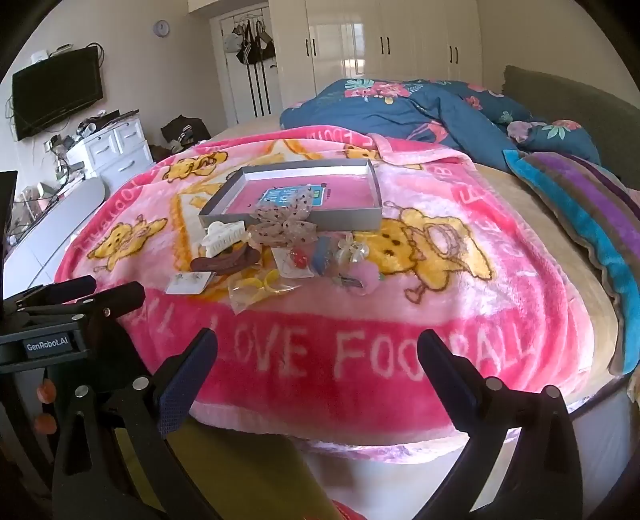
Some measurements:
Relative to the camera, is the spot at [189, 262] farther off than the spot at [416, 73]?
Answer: Nope.
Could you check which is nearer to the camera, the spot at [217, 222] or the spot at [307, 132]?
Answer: The spot at [217, 222].
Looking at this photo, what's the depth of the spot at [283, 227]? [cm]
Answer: 32.9 centimetres.
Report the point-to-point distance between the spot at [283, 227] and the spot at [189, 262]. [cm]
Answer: 16.0 centimetres.
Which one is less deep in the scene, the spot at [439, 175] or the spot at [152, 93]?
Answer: The spot at [439, 175].
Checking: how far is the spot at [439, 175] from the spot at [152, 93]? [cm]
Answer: 253.3 centimetres.
